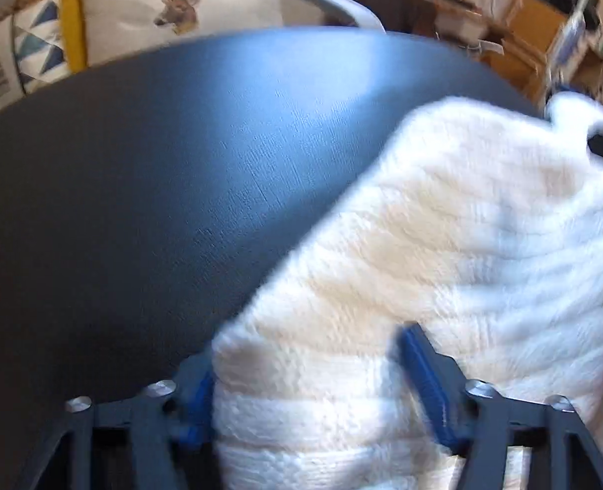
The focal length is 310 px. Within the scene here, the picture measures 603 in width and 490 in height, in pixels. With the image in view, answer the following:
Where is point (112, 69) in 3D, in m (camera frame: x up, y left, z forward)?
(0.198, 0.217, 0.255)

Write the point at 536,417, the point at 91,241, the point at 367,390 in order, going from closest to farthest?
the point at 536,417 < the point at 367,390 < the point at 91,241

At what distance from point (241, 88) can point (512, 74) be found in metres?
1.89

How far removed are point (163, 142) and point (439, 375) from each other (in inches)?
8.15

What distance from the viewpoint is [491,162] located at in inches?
5.90

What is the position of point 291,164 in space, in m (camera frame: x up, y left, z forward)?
(0.050, 0.007, 0.184)

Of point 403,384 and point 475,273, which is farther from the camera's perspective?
point 475,273

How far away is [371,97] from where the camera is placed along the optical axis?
0.793 ft

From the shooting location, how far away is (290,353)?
85mm

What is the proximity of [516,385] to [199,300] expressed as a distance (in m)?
0.14

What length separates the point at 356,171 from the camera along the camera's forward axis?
0.608 feet

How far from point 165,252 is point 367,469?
130 millimetres

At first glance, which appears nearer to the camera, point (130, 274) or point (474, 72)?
point (130, 274)

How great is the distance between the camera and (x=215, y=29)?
568 mm

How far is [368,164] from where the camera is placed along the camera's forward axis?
0.19 metres

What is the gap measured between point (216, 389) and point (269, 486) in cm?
3.4

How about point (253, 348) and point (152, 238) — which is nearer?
point (253, 348)

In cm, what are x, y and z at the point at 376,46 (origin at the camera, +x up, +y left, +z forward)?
(25.3, -9.2, 32.2)

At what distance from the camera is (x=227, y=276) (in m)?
0.14

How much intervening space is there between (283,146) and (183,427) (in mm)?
170

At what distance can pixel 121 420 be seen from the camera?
0.06m

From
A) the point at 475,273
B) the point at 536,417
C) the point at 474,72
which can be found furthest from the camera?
the point at 474,72

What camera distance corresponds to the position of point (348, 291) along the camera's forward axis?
0.10m
